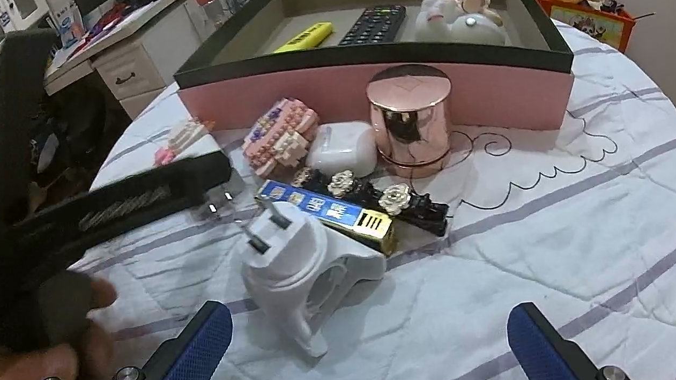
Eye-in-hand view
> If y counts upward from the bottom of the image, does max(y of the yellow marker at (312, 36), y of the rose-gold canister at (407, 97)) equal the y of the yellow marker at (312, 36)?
yes
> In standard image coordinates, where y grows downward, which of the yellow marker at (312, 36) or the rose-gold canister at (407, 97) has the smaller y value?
the yellow marker
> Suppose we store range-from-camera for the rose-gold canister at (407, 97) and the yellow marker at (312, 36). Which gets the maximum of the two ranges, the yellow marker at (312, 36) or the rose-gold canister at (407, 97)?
the yellow marker
